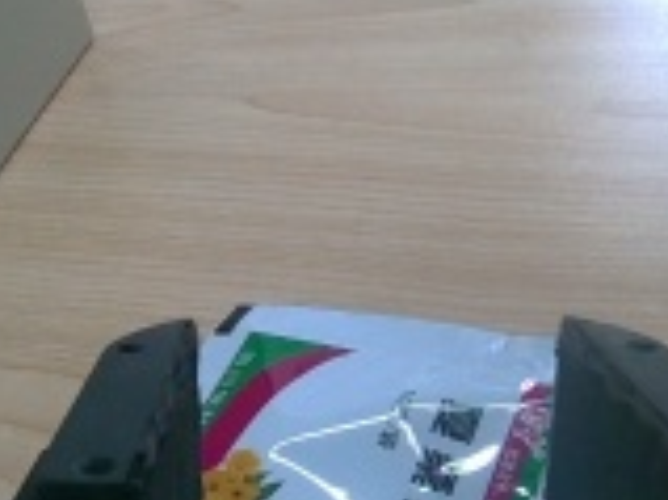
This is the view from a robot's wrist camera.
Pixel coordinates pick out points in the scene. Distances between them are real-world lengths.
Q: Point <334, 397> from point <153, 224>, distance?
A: 8.0 centimeters
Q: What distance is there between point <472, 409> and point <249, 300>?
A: 6.3 centimeters
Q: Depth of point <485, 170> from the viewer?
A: 21.9 centimeters
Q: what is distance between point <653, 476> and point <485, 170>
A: 14.6 centimeters
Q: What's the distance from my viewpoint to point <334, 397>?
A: 16.1 centimeters
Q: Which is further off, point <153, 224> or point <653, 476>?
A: Point <153, 224>
